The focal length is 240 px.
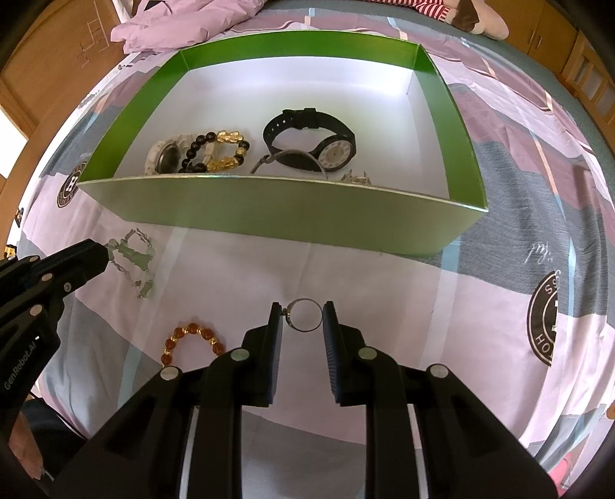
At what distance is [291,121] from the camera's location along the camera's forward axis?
0.188 metres

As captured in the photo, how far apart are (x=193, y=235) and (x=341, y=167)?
12.6 cm

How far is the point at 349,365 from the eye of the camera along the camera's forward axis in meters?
0.075

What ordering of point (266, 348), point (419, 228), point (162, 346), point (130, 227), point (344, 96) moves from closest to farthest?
point (266, 348) < point (419, 228) < point (162, 346) < point (130, 227) < point (344, 96)

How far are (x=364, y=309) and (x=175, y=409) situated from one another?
12.2 centimetres

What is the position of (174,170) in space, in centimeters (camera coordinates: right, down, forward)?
(-11.7, -7.2, 18.3)

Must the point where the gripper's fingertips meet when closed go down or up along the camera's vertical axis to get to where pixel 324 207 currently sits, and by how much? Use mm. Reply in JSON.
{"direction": "up", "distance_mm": 57}

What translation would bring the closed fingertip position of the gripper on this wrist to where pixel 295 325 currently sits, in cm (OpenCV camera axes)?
(-0.7, 1.1, 1.5)

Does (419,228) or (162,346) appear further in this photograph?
(162,346)

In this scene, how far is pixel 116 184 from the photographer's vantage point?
11.3 centimetres

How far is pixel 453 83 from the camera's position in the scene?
0.214m

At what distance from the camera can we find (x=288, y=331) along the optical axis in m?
0.143

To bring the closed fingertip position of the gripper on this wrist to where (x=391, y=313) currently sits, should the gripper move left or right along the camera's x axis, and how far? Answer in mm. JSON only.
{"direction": "right", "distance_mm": 56}

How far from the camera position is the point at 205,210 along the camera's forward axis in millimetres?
137

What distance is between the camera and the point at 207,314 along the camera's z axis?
15.0cm

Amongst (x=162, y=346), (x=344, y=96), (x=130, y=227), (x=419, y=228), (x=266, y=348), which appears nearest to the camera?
(x=266, y=348)

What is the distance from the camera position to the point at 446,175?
0.129 meters

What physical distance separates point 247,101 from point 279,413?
291 millimetres

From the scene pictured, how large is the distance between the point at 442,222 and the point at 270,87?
0.241 metres

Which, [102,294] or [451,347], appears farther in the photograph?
[102,294]

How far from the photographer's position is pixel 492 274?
0.468ft

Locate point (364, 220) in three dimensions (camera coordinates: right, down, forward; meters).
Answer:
(0.031, -0.015, 0.117)

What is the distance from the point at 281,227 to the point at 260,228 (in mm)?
16

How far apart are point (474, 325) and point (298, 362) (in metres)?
0.128

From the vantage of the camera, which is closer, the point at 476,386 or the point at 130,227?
the point at 476,386

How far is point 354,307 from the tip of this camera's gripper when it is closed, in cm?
3.5

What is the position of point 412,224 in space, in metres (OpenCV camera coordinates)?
(0.055, -0.013, 0.112)
